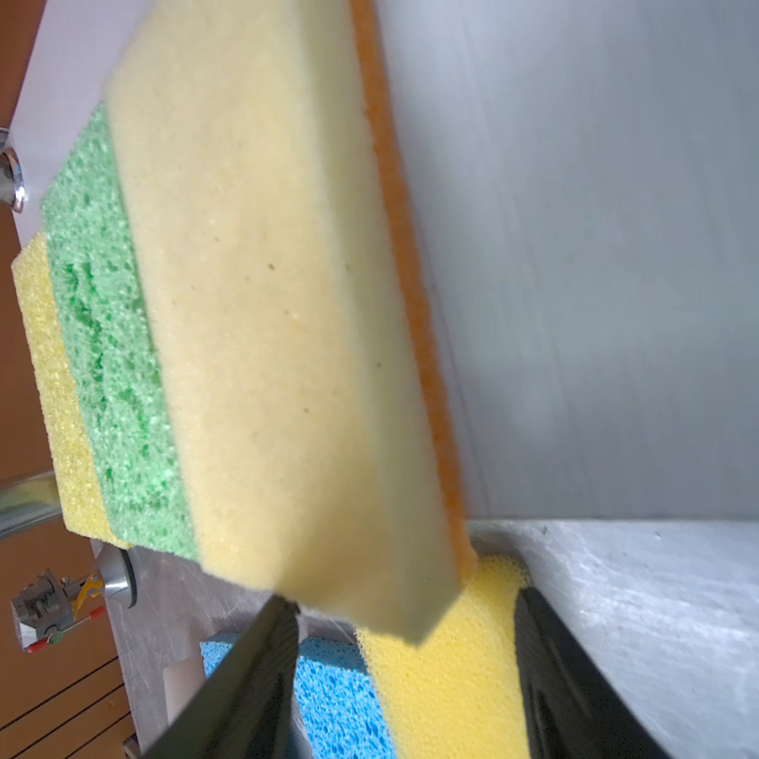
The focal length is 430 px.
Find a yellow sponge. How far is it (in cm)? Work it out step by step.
Location: (84, 512)
Edges: (20, 254), (97, 538)
Size in the image = √((97 - 20)² + (538 - 254)²) = 294 px
True size ≈ 12.2 cm
Depth = focal length · true size / size in the image = 430 · 12.2 / 294 = 17.8 cm
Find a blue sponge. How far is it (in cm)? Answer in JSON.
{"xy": [333, 684], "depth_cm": 20.5}
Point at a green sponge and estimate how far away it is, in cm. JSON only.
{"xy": [92, 259], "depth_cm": 12.5}
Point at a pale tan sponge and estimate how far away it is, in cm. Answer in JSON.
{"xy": [248, 98], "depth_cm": 6.8}
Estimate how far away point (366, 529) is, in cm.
6.8
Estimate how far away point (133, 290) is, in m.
0.11
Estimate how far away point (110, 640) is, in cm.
56.3
